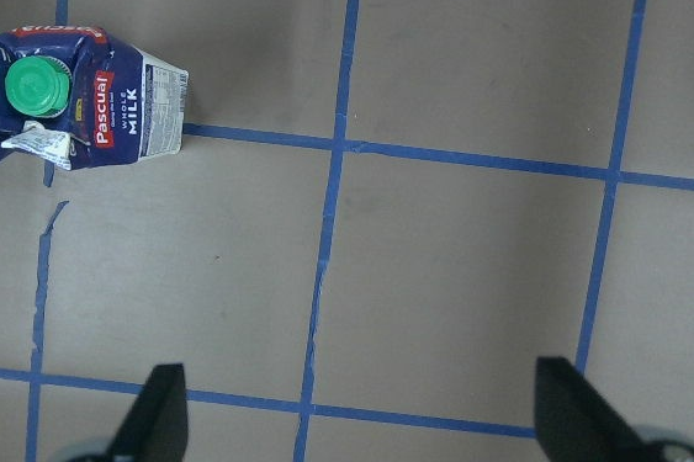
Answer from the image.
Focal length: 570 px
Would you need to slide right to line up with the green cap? nope
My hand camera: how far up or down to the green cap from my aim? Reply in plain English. Should be 0.089 m up.
